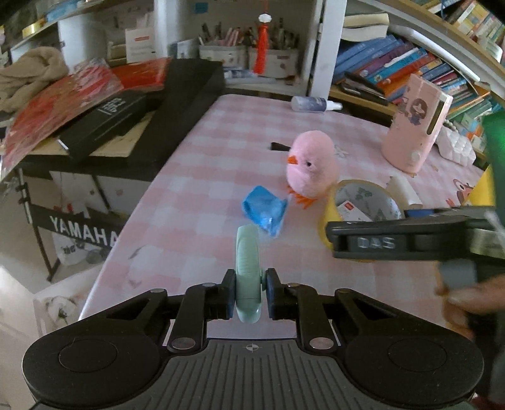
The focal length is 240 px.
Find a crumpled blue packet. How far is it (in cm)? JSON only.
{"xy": [264, 210], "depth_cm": 22.9}
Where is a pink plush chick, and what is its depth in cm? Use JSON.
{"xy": [312, 167], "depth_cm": 21.8}
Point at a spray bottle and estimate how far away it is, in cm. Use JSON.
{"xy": [312, 103], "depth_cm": 43.0}
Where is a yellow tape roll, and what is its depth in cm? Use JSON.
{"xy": [363, 205], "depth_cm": 25.4}
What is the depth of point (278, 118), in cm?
41.2
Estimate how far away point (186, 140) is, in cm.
33.8
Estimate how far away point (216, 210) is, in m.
0.251
